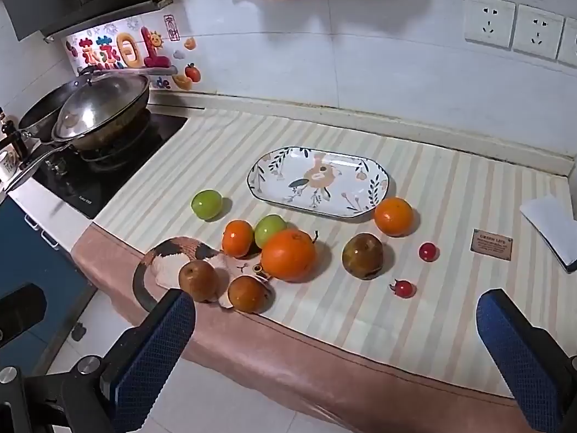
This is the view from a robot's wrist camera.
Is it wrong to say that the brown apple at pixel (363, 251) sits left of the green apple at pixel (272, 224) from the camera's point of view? yes
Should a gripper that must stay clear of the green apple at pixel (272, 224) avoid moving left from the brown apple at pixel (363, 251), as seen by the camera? yes
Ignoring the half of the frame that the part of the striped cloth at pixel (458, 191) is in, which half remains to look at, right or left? left
